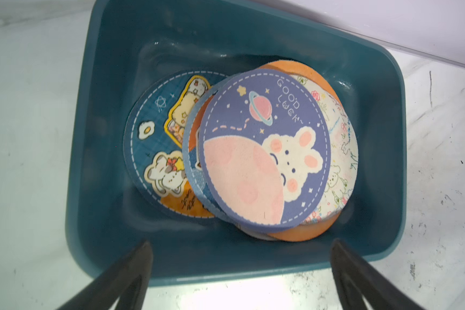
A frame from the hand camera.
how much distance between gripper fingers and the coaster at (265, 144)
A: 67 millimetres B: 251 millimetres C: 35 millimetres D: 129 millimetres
D

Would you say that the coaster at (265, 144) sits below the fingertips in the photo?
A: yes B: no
B

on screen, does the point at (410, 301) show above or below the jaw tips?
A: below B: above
A

